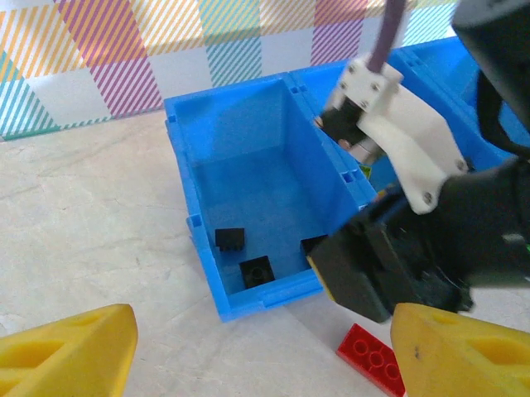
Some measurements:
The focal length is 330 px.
Input: If someone at the camera is told to take the rightmost of the two, which do they pick, the red lego located at column 361, row 349 or the tiny black squarish plastic brick located at column 257, row 270?
Output: the red lego
Input: Which word wrongly describes where the tiny black squarish plastic brick located at column 257, row 270 is relative to the red lego located at column 361, row 349, right or left?
Output: right
Input: Using screen coordinates where y increases downward, is the dy needed to move a cursor from the red lego located at column 361, row 349 to the tiny black squarish plastic brick located at column 257, row 270 positive or negative?
Output: negative
Input: To crop the tiny black squarish plastic brick located at column 257, row 270 out of the photo while keeping the red lego located at column 361, row 349, which edge should you trim from: bottom or top?
Output: top
